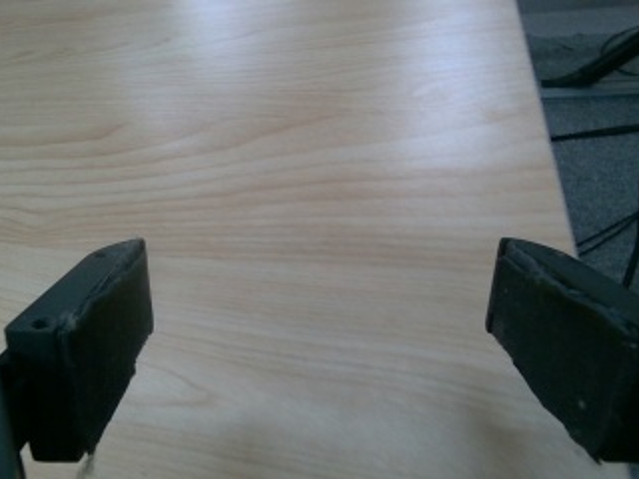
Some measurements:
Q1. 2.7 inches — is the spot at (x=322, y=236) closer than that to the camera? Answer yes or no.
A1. no

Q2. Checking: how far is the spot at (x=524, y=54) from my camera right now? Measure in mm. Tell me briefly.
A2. Relative to the camera, the spot at (x=524, y=54) sits at a depth of 214 millimetres.

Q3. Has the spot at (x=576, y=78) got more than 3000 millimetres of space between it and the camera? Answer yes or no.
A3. no

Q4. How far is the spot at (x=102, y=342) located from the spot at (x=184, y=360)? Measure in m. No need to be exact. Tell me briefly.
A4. A string stretched from the spot at (x=102, y=342) to the spot at (x=184, y=360) would measure 0.06 metres.

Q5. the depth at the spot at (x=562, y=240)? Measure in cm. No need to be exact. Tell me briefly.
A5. The spot at (x=562, y=240) is at a depth of 14 centimetres.

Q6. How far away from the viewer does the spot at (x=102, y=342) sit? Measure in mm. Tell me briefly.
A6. From where the picture was taken, the spot at (x=102, y=342) is about 71 millimetres away.

